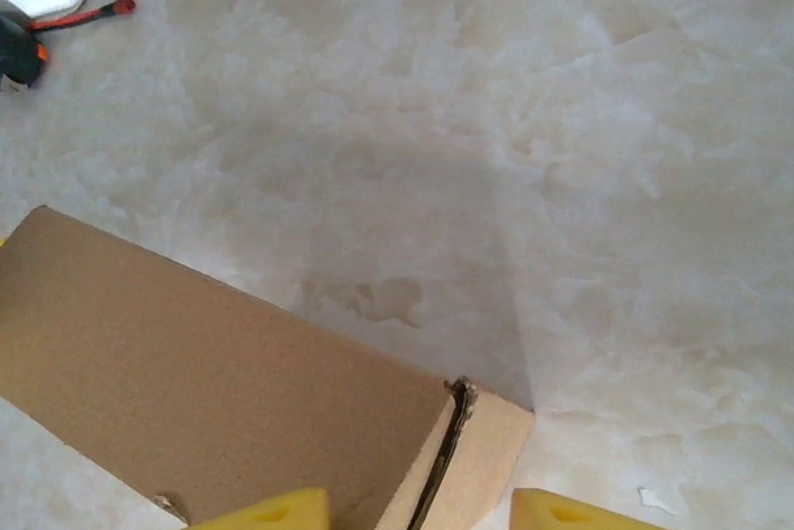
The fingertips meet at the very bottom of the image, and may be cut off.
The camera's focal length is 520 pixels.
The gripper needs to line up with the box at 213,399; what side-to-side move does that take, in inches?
1.9in to the left
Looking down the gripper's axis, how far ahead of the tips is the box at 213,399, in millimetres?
~32mm
